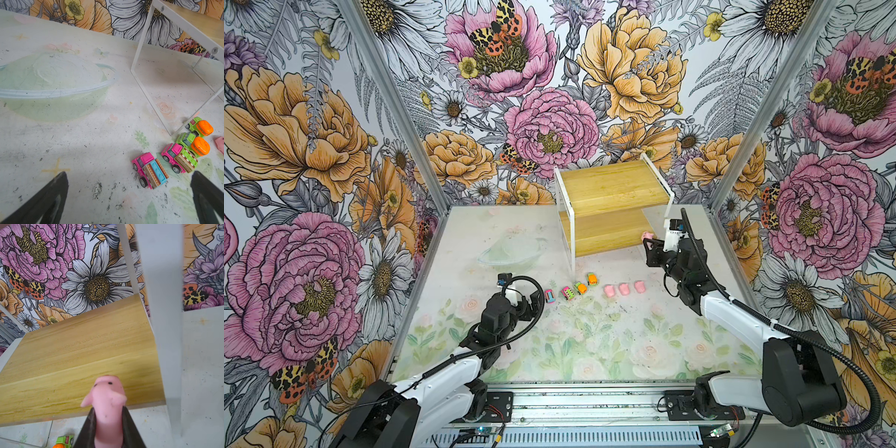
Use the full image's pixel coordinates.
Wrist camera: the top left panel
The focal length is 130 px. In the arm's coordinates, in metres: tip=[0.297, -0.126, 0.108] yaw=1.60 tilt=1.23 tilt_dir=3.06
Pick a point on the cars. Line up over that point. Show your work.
Cars: pixel (180, 159)
Where the gripper would land: (107, 202)
Error right in the picture ≈ 0.105 m
Error up in the picture ≈ 0.052 m
Picture right, in the arm's axes = (cos(yaw), sin(yaw)) = (cos(1.60), sin(1.60)) = (-0.029, 1.000)
Picture up, in the arm's axes = (-sin(yaw), cos(yaw)) = (-1.000, -0.029)
Move = error right · picture right + error up · picture up = 0.105 · (-0.029, 1.000) + 0.052 · (-1.000, -0.029) = (-0.055, 0.103) m
Target = tip + move = (0.297, -0.126) + (-0.055, 0.103) = (0.242, -0.023) m
Length of the move = √((-0.055)² + 0.103²) = 0.117 m
Lined up before moving (within 0.02 m)? 0.117 ≥ 0.02, so no
